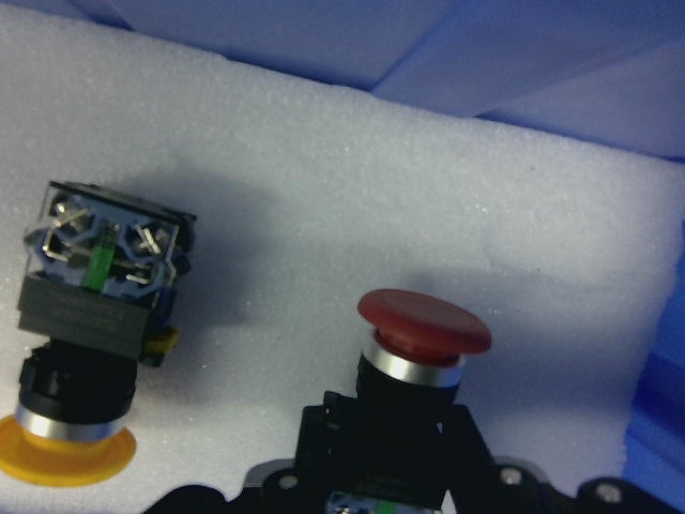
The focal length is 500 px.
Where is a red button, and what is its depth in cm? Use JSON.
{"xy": [424, 329], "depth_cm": 13.4}
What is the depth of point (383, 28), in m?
0.10
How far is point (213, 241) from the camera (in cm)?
15.8
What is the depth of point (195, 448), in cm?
16.9
